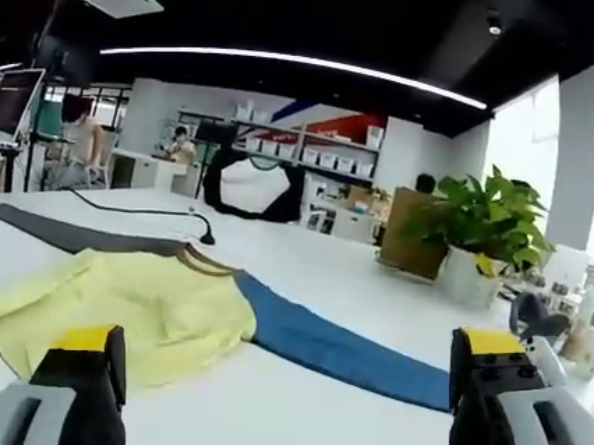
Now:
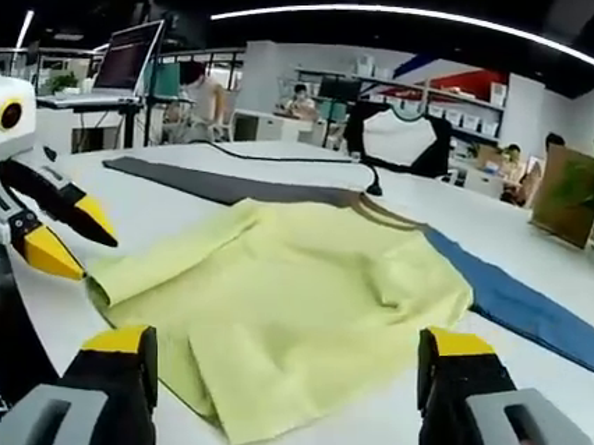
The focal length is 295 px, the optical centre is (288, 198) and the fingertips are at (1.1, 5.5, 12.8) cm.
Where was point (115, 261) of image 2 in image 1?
out of view
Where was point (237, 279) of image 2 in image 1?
[64, 313]
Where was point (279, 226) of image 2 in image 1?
[105, 273]
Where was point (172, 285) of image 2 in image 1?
[20, 313]
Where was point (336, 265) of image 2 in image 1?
[140, 305]
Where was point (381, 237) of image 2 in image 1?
[188, 283]
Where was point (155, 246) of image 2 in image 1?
[11, 283]
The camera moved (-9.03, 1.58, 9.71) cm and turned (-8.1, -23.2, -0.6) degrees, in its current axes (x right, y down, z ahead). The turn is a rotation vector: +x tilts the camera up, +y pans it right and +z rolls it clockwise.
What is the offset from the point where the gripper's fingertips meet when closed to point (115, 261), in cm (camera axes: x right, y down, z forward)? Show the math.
In image 1: out of view, so can't triangulate
Depth ≈ 19.8 cm
Right of the camera ≈ -13.6 cm
Down from the camera ≈ 5.0 cm
From the fingertips = (right, down, depth) − fingertips = (-13.6, 5.0, 19.8) − (1.1, 5.5, 12.8) = (-14.7, -0.5, 7.0) cm
Would the fingertips close on that exact spot? no
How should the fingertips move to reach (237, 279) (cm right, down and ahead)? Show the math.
In image 1: (64, 313)
Lens distortion: too large to triangulate
Depth ≈ 23.1 cm
Right of the camera ≈ -4.1 cm
Down from the camera ≈ 6.6 cm
From the fingertips = (right, down, depth) − fingertips = (-4.1, 6.6, 23.1) − (1.1, 5.5, 12.8) = (-5.2, 1.1, 10.3) cm
Would the fingertips close on that exact spot? no
